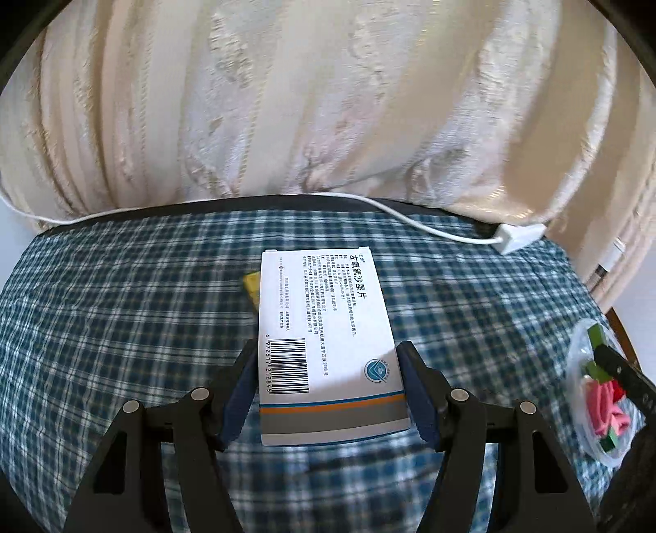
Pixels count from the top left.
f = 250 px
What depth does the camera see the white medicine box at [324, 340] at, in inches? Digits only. 4.4
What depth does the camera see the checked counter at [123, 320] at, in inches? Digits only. 7.6
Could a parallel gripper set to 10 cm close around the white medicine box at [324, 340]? Yes
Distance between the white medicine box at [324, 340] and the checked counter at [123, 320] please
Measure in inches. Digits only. 8.8
